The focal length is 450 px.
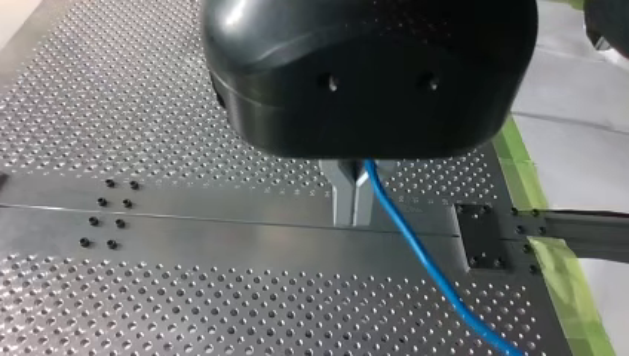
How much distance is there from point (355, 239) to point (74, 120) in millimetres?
430

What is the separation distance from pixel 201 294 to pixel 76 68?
1.496 ft

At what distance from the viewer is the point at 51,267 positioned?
49.1 centimetres

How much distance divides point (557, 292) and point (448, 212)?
0.155 meters

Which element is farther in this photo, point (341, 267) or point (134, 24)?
point (134, 24)

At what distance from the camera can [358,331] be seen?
476 millimetres

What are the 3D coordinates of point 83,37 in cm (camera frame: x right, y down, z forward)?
(-40.2, -26.3, 77.1)

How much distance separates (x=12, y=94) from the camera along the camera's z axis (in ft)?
2.179

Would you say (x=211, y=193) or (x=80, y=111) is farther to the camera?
(x=80, y=111)

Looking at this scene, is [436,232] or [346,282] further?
[436,232]

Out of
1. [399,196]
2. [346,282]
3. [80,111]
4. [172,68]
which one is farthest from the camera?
[172,68]

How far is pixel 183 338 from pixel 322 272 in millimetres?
164

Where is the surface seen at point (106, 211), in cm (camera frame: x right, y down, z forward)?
(-25.8, 2.3, 54.6)

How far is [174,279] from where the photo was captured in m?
0.496

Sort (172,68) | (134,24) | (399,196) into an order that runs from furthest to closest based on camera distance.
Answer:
(134,24)
(172,68)
(399,196)

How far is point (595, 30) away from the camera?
3.256 ft

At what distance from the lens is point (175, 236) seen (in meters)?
0.531

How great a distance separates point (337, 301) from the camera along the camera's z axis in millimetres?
497

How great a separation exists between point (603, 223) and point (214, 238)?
1.708ft

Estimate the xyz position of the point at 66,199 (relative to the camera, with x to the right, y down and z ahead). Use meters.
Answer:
(-0.309, 0.009, 0.551)

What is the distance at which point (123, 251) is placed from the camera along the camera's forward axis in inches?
20.17

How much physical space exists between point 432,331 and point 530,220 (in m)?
0.226

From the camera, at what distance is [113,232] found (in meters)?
0.528
